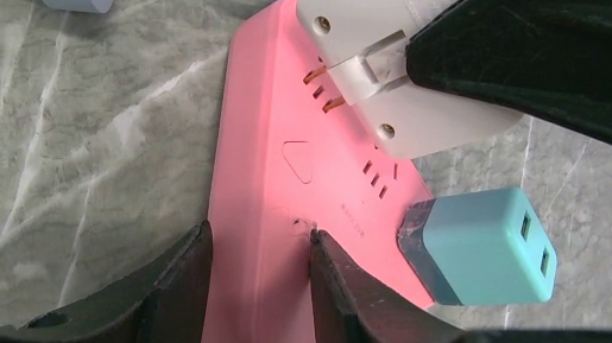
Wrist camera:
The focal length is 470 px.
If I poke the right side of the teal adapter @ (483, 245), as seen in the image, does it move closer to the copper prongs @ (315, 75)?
yes
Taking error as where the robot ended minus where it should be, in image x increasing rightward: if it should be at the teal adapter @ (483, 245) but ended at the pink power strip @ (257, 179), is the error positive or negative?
negative
